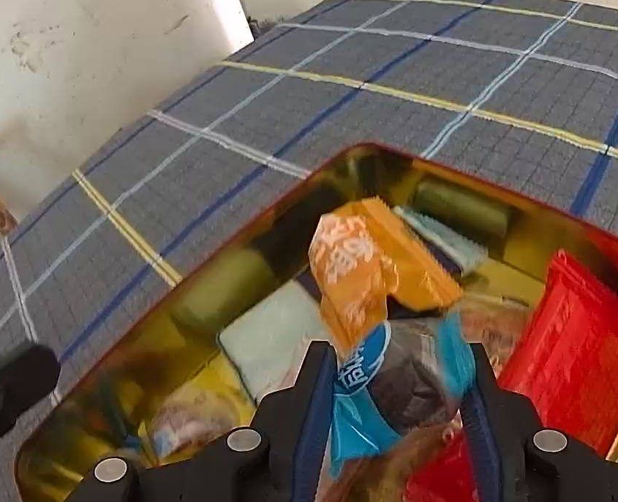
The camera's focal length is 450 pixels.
Taking depth into account, point (379, 304) and the crinkled blue snack packet at (392, 386) are 61 millimetres apart.
The z-distance from the camera to the crinkled blue snack packet at (392, 386) is 102 millimetres.
In camera coordinates, point (239, 94) has a depth of 429 millimetres.
From point (344, 290) to point (159, 437) it is 100 millimetres.
The depth of point (177, 348) is 199 millimetres.
As the crow flies, point (177, 348) to point (526, 475) is 165 millimetres.
Out of point (526, 475) and point (159, 437), the one further from the camera is point (159, 437).
